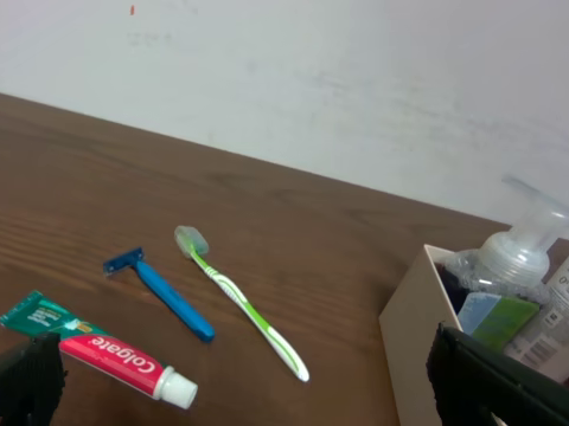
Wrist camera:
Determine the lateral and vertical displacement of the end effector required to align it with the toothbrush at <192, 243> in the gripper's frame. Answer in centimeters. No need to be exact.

5 centimeters left / 12 centimeters down.

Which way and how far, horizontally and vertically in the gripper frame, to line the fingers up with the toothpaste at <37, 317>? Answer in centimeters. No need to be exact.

14 centimeters left / 11 centimeters down.

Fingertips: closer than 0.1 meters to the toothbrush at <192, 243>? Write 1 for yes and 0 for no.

0

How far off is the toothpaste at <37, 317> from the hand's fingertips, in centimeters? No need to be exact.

23 centimeters.

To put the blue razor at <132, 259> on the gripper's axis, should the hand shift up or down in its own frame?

Down.

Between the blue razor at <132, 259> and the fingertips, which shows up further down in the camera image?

The fingertips.

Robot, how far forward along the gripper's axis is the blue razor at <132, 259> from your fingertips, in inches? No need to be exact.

9 inches.

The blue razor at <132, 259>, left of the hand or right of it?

Left.

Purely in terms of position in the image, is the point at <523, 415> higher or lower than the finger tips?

Lower.

